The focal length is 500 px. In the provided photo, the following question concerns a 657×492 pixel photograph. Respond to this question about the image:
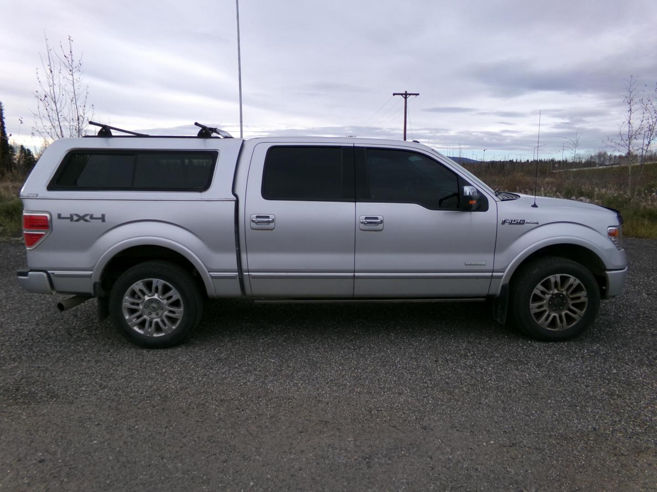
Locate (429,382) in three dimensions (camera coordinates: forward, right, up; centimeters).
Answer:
(399, 81, -110)

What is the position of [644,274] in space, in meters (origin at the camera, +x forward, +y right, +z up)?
(7.66, 4.88, -0.44)

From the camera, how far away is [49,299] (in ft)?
21.1

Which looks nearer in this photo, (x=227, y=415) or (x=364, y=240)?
(x=227, y=415)

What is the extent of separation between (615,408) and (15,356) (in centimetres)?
503

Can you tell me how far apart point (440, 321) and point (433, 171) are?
1.75 meters

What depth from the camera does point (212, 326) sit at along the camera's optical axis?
539 cm

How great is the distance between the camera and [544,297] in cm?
476

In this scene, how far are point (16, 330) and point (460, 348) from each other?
458cm

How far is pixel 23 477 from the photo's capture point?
9.11 feet

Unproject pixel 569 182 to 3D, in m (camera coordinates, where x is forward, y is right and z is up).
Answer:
(17.48, 8.51, 2.25)

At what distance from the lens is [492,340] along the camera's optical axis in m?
4.93

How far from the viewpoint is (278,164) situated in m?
4.74

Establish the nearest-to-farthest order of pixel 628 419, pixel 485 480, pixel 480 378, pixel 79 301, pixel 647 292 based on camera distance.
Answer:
pixel 485 480 → pixel 628 419 → pixel 480 378 → pixel 79 301 → pixel 647 292

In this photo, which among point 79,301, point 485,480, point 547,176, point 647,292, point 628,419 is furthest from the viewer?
point 547,176

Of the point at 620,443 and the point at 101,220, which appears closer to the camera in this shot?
the point at 620,443

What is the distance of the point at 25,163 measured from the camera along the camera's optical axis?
876 inches

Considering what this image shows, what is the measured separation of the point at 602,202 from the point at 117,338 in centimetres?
1270

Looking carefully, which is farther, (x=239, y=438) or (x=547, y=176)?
(x=547, y=176)

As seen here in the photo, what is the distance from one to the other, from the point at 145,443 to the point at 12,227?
10665 millimetres

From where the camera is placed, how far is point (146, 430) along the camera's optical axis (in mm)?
3277

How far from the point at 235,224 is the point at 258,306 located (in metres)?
1.89

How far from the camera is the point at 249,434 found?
10.6 ft
